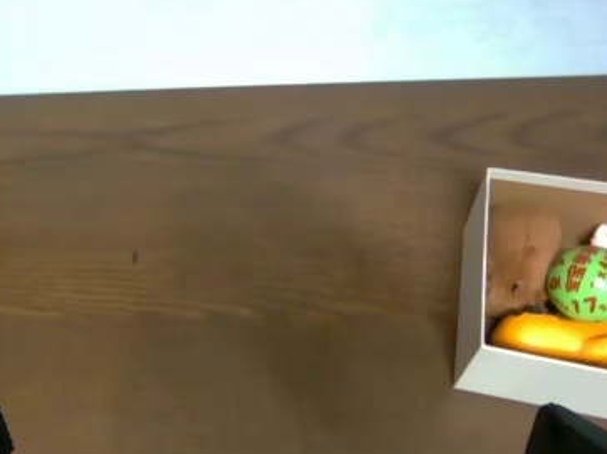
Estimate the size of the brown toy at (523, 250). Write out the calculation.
Actual size ≈ 9.4 cm
Endpoints: (523, 205), (523, 307)
Size in the image = 307 - 205 = 102 px
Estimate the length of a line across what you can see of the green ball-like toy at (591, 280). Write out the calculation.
Actual size ≈ 6.1 cm
Endpoints: (591, 247), (591, 320)
Size in the image = 320 - 247 = 73 px
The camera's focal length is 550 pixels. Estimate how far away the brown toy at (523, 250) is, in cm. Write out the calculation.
Depth = focal length * actual size / size in the image = 550 * 9.4 / 102 = 50.7 cm
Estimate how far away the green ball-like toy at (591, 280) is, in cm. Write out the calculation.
Depth = focal length * actual size / size in the image = 550 * 6.1 / 73 = 46.0 cm
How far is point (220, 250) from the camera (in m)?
0.61
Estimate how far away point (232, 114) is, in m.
0.73
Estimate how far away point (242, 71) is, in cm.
73.8
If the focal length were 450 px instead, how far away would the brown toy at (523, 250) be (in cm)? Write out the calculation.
Depth = focal length * actual size / size in the image = 450 * 9.4 / 102 = 41.5 cm
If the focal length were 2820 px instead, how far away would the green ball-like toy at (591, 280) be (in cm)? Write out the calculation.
Depth = focal length * actual size / size in the image = 2820 * 6.1 / 73 = 235.6 cm
